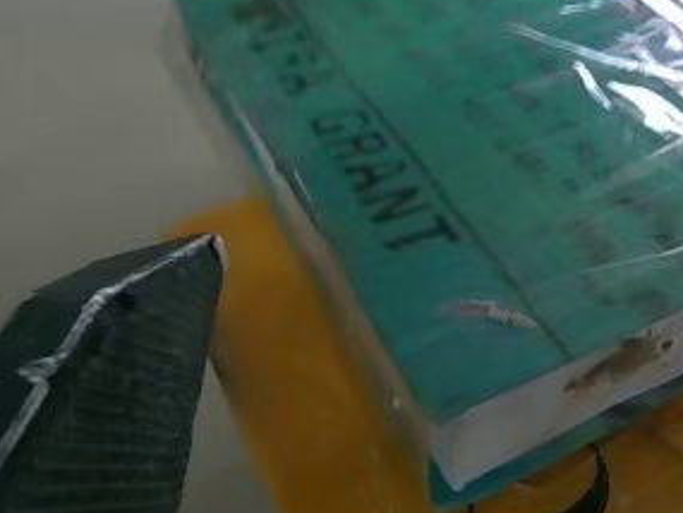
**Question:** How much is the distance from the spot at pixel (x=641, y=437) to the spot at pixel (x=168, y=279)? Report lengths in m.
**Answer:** Roughly 0.112 metres.

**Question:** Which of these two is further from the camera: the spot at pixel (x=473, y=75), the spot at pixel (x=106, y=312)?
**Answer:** The spot at pixel (x=473, y=75).

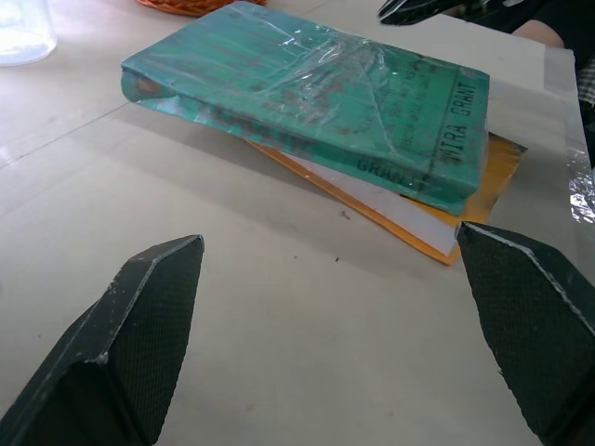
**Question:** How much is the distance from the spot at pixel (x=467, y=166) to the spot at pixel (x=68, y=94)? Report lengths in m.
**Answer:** Roughly 0.276 metres.

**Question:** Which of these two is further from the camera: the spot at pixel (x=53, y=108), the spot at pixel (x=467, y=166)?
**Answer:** The spot at pixel (x=53, y=108).

